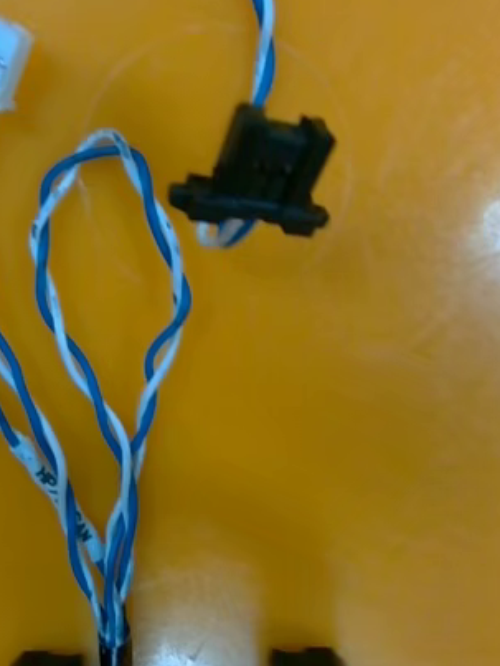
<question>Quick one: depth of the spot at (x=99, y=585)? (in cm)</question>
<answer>9.3 cm</answer>
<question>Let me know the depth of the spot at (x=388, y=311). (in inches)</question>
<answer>3.4 in</answer>
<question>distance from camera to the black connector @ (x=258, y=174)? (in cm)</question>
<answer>5.9 cm</answer>
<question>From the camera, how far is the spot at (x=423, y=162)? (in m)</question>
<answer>0.080 m</answer>
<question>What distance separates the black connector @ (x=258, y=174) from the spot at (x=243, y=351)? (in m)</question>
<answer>0.030 m</answer>
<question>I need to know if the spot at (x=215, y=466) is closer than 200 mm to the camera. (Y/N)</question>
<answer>Y</answer>
